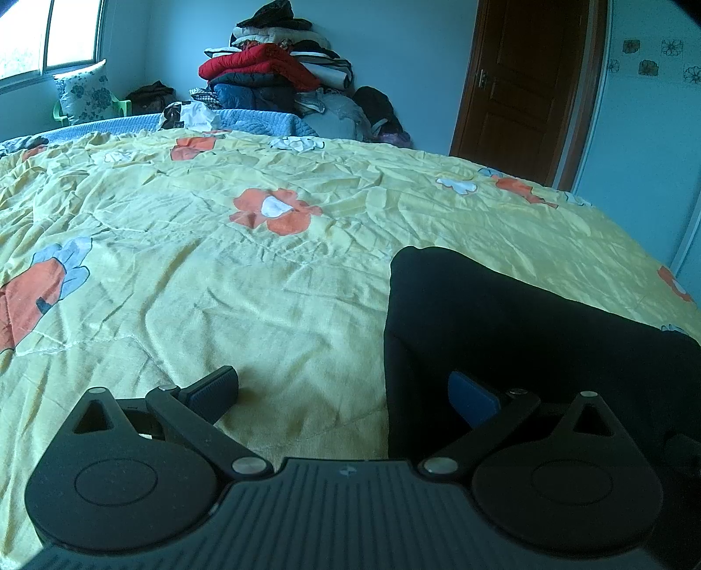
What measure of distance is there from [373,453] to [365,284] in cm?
11.9

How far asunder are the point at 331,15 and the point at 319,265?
2.411m

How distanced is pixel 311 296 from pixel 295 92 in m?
1.822

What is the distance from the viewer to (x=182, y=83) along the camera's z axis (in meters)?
1.986

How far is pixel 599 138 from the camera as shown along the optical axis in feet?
3.137

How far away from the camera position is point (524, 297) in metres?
0.163

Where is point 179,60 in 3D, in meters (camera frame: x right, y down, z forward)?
(-1.355, -1.871, 1.860)

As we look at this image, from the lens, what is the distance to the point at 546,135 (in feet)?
6.448

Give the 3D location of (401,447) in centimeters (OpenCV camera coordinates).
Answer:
(2.1, 6.1, 12.0)

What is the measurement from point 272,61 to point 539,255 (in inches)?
65.68

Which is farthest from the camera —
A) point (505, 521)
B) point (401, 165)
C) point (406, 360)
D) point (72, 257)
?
point (401, 165)

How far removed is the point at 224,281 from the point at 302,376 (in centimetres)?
8.8

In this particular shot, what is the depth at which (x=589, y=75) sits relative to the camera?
91.3cm

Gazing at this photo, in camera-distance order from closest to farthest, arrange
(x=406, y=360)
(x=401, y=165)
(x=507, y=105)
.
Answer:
(x=406, y=360) → (x=401, y=165) → (x=507, y=105)

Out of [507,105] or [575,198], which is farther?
[507,105]

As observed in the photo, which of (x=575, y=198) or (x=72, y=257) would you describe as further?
(x=575, y=198)

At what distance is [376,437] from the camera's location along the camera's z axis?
130 mm

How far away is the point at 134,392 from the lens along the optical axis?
0.125 metres

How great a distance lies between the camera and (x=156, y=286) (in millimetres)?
184

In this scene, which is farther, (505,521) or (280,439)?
(280,439)

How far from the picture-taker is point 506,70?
1740mm

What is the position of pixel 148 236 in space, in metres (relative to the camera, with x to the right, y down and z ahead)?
(-0.166, -0.048, 0.233)

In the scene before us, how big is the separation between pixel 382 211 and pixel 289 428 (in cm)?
24.3
